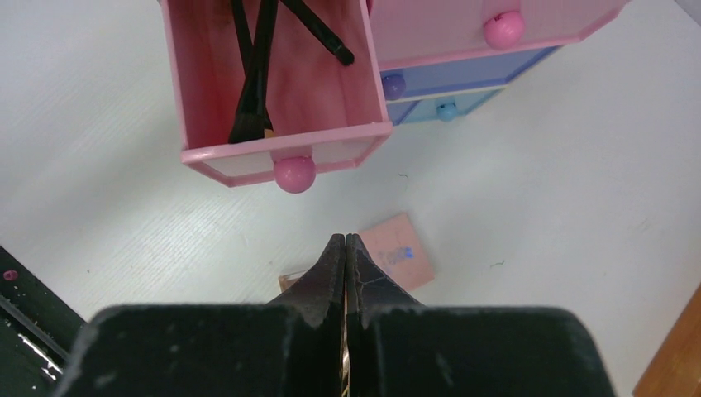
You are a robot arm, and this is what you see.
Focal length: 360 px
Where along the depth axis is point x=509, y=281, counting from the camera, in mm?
Its depth is about 372 mm.
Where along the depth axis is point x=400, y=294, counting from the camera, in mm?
Its depth is about 83 mm.
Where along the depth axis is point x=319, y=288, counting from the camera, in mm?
Its depth is about 88 mm.
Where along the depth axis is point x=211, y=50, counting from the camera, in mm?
Its depth is about 158 mm.
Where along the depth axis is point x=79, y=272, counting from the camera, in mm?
Its depth is about 327 mm.
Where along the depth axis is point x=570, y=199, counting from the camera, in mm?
Its depth is about 389 mm.
